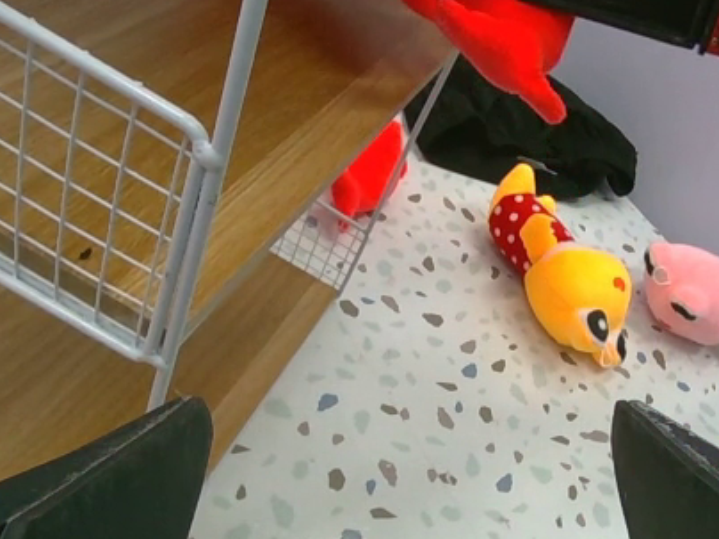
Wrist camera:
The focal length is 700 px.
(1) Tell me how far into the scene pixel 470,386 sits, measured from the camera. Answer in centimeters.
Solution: Depth: 55.9 centimeters.
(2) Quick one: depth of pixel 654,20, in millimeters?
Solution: About 265 millimeters.
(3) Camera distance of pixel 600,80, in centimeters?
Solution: About 96.2 centimeters.
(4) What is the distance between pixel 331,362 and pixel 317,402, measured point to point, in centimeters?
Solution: Straight line: 4.0 centimeters.
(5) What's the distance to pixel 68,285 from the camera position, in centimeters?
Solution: The camera is 20.0 centimeters from pixel 68,285.
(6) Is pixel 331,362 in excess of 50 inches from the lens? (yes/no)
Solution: no
